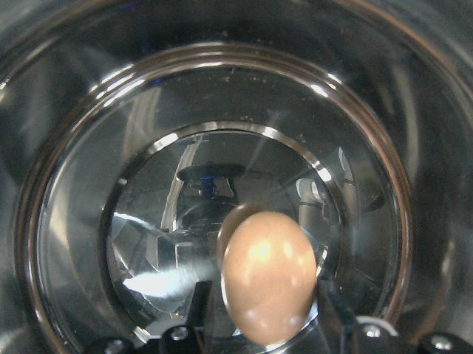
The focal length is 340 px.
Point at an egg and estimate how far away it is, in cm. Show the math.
Position in the image: (268, 263)
Edges: (222, 278), (315, 278)
Span in the image = 315 − 222 = 93 px
True span ≈ 4.0 cm
Depth = focal length × true span ÷ span in the image = 340 × 4.0 ÷ 93 = 14.6 cm
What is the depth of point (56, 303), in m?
0.172
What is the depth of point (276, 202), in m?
0.203
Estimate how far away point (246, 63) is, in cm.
17.0
